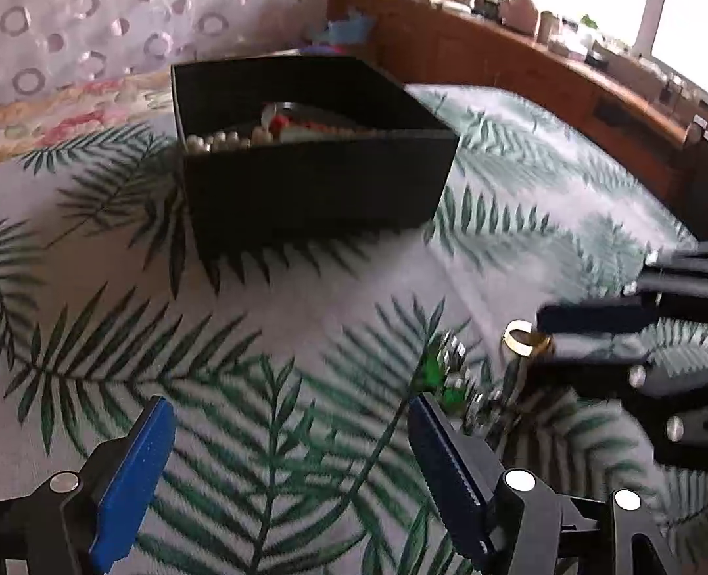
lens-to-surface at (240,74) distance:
22.4 cm
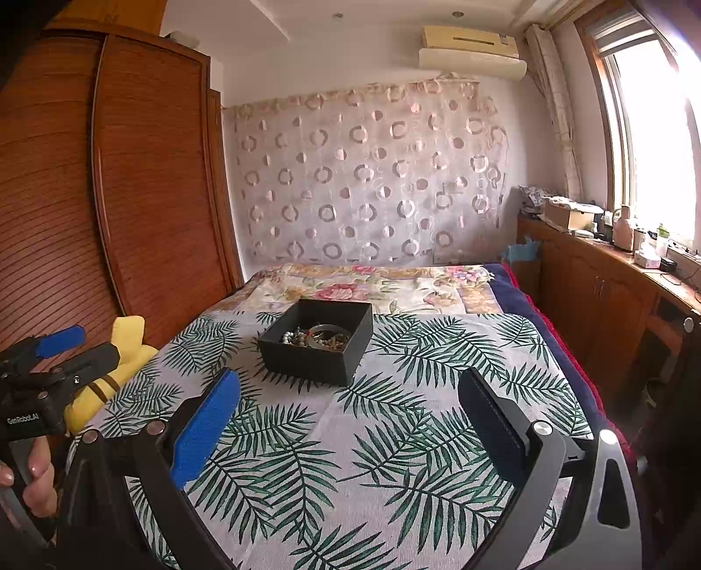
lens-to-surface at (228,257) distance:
144.3 cm
